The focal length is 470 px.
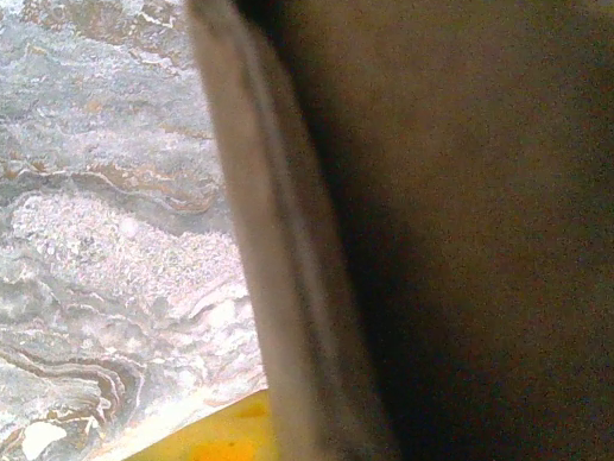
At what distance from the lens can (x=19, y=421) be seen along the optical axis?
0.779ft

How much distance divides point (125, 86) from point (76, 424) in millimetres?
204

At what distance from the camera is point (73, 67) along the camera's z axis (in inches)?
10.44

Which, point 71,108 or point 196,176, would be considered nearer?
point 71,108

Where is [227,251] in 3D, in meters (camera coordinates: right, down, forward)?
(-0.058, 0.015, 0.339)

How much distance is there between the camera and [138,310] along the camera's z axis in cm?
28.8

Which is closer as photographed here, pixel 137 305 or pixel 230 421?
pixel 230 421

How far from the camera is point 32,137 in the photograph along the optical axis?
24.8cm

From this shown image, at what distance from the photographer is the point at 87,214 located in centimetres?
26.8

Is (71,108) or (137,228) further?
(137,228)

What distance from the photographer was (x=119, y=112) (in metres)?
0.284

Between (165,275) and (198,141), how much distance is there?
0.095 m

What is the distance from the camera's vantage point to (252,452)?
0.228 feet

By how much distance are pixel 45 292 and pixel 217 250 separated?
117mm

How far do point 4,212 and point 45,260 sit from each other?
0.033 metres

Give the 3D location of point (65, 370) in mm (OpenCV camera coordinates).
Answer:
(-136, 79, 255)

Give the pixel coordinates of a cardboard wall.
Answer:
(475, 256)

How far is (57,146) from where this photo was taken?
0.257 m
